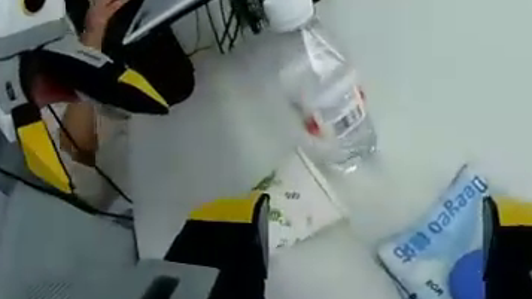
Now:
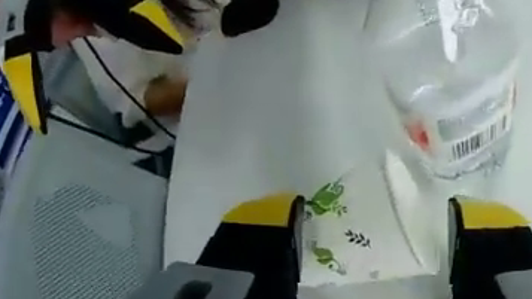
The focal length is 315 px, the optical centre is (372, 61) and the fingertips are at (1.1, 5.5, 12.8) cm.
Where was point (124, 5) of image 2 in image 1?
[111, 74]
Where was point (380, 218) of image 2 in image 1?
[304, 180]
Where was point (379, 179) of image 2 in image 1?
[298, 159]
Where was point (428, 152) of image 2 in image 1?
[319, 136]
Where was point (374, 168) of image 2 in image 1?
[293, 154]
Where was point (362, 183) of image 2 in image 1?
[287, 163]
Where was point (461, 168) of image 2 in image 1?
[343, 145]
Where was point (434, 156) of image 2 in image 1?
[323, 138]
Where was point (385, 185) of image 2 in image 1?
[302, 161]
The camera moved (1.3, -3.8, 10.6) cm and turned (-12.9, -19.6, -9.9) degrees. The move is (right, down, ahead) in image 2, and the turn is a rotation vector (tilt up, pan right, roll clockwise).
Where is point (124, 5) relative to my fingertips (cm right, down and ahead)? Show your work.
In image 1: (111, 74)
Lens distortion: too large to triangulate
Estimated depth ≈ 15.4 cm
Right of the camera ≈ -16.0 cm
Down from the camera ≈ -3.6 cm
Offset = (right, down, depth) − fingertips = (-16.0, -3.6, 15.4) − (1.1, 5.5, 12.8) = (-17.1, -9.1, 2.6) cm
Is that point where the fingertips would close? no
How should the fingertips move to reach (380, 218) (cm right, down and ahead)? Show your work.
In image 1: (304, 180)
Lens distortion: significant, but it mostly cancels in the depth
With the camera's turn undone = (304, 180) rotated by (12.9, 19.6, 9.9) degrees = (401, 99)
Shift in y = 99 − 218 = -119 px
Pixels from centre = 99 − 61 = 38 px
Depth = (focal length × move down − pixels from centre × move ahead) ÷ shift = (315 × (-3.8) − 38 × 10.6) ÷ (-119) = (-1197 − 402.8) ÷ (-119) = -1599.8 ÷ (-119) = 13.4 cm
Right of the camera ≈ 0.4 cm
Down from the camera ≈ 7.4 cm
Offset = (right, down, depth) − fingertips = (0.4, 7.4, 13.4) − (1.1, 5.5, 12.8) = (-0.7, 1.9, 0.6) cm
Is that point where the fingertips would close? no
